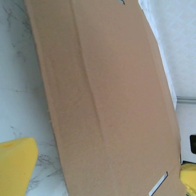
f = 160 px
the paper box at pixel (108, 102) distance from fingertips	8.3 cm
